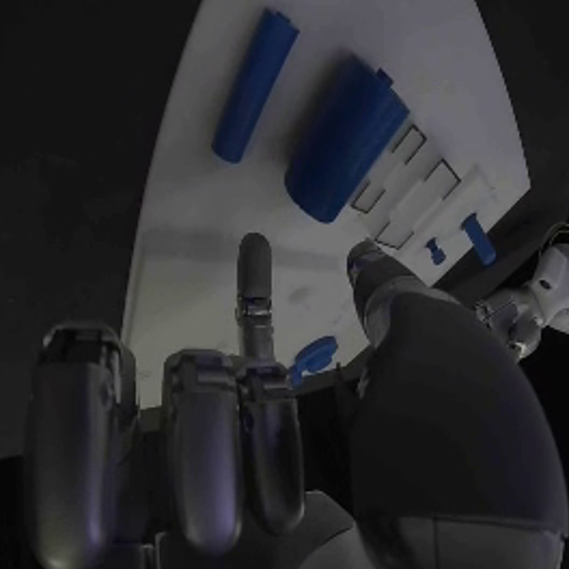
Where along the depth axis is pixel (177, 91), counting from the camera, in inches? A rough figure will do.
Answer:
4 inches
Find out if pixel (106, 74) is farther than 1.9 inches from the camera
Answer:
Yes
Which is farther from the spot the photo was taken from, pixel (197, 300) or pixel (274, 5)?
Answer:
Pixel (197, 300)
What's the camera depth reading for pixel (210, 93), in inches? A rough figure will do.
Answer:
4 inches
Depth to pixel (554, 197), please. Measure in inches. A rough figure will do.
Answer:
14 inches
